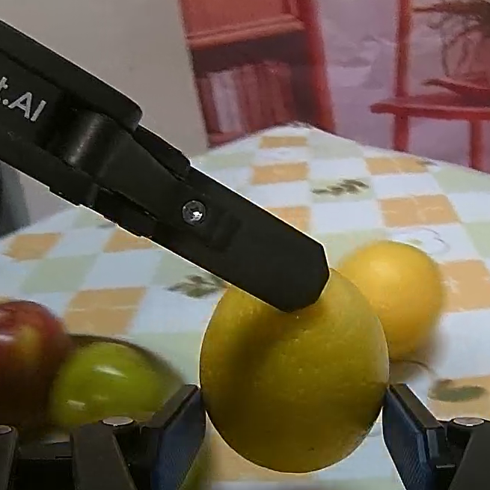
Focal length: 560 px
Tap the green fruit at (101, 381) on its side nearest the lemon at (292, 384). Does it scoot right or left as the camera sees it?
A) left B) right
A)
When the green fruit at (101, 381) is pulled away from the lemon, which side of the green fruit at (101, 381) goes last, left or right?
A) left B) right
B)
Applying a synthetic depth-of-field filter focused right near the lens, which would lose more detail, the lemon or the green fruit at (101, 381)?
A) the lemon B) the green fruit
B)
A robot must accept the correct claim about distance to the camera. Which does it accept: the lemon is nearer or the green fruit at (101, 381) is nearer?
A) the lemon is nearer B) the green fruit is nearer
A)
